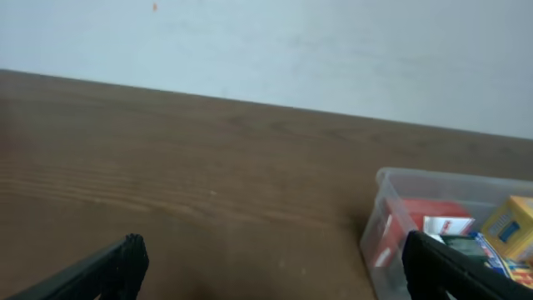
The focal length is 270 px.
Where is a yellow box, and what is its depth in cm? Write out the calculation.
Location: (508, 227)
Opposite edges: (507, 202), (507, 257)
Span in pixels = 257 − 202 = 55 px
True span ≈ 5.7 cm
Distance from the camera = focal length × true span ÷ span in pixels = 270 × 5.7 ÷ 55 = 28.0 cm
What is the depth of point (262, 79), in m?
0.581
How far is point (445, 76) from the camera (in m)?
0.584
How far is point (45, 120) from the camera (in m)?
0.427
